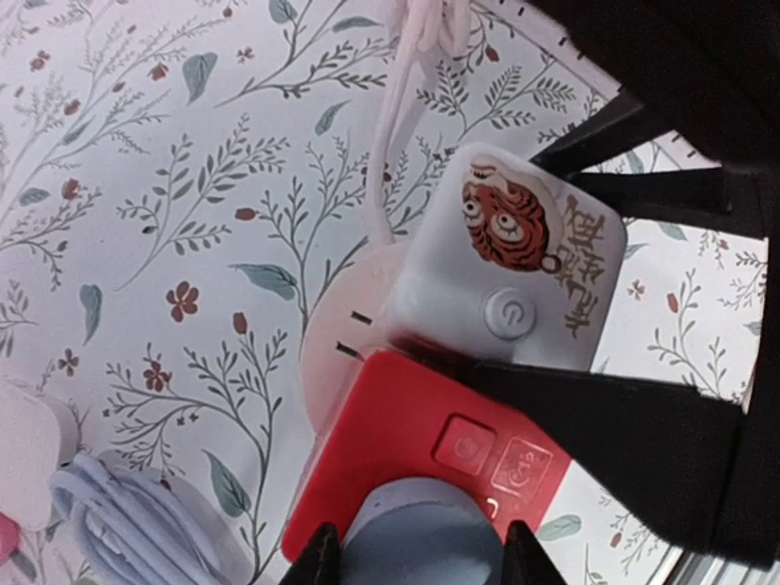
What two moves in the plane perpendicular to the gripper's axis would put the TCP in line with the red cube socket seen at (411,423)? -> Go 0.2 cm left and 2.2 cm up.
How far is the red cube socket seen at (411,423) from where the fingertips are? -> Around 2.9 cm, I'd say.
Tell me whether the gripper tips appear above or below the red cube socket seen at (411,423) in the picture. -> In the picture, the gripper tips are below the red cube socket seen at (411,423).
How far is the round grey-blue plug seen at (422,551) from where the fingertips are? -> Around 1.2 cm, I'd say.
